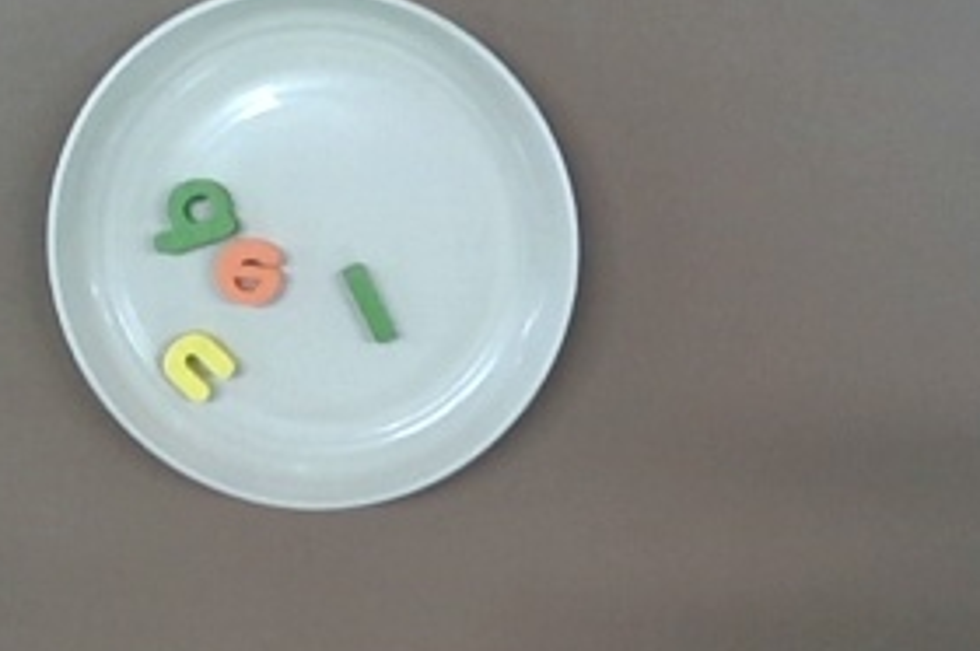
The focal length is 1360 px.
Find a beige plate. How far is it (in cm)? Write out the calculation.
Location: (397, 134)
Opposite edges: (47, 246), (579, 246)
Apparent size = 579 - 47 = 532 px
Real size: about 19.9 cm
Distance from the camera = focal length * real size / apparent size = 1360 * 19.9 / 532 = 50.9 cm
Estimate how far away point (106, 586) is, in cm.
56.4
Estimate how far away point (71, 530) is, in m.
0.56
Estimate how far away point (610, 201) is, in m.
0.53
